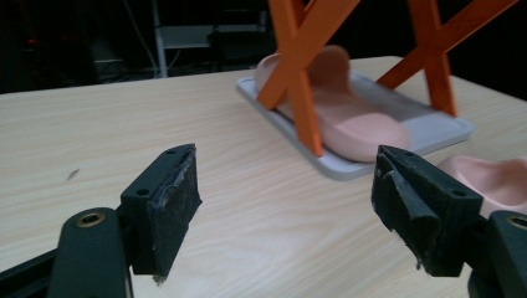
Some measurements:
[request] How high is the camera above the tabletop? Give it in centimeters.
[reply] It's 17.4 cm up.
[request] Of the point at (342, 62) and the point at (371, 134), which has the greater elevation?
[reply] It's the point at (342, 62).
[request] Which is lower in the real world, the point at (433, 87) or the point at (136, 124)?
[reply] The point at (136, 124) is lower.
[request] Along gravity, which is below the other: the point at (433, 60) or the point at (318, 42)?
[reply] It's the point at (433, 60).
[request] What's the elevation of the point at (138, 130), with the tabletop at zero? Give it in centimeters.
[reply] Its height is 0.0 cm.
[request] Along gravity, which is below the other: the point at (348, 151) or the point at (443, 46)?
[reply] It's the point at (348, 151).
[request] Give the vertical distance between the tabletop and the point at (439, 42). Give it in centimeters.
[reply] It's 10.3 cm up.
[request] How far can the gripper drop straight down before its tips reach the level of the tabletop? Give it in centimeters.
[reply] I'd estimate 10.4 cm.
